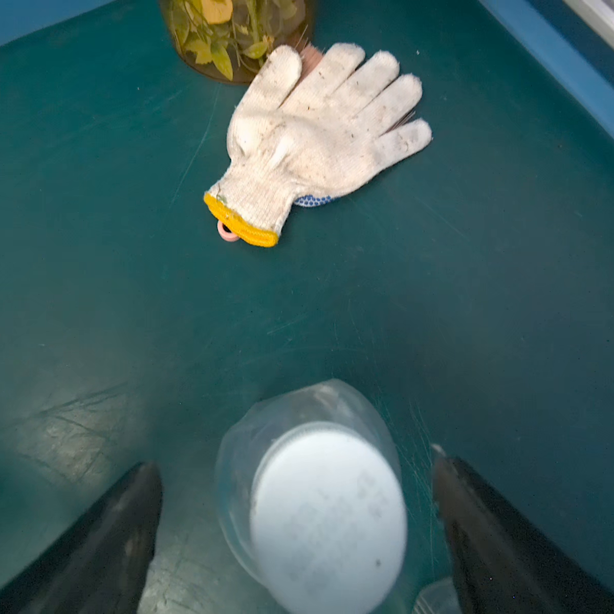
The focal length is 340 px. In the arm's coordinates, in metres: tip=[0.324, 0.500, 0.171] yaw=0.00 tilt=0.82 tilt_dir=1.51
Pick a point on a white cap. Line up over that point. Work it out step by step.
White cap: pixel (327, 520)
Where the gripper would land: (294, 484)
Error right in the picture: about 0.007 m
Error up in the picture: about -0.006 m
Picture right, in the arm's axes = (cos(yaw), sin(yaw)) = (cos(0.00), sin(0.00)) = (1.000, 0.000)
Picture up, in the arm's axes = (-sin(yaw), cos(yaw)) = (0.000, 1.000)
Move = error right * picture right + error up * picture up = 0.007 * (1.000, 0.000) + (-0.006) * (0.000, 1.000) = (0.007, -0.006) m
Target = tip + move = (0.324, 0.500) + (0.007, -0.006) = (0.331, 0.494) m
Length of the move = sqrt(0.007^2 + (-0.006)^2) = 0.009 m
Lined up to begin with (within 0.02 m)? 0.009 < 0.02, so yes
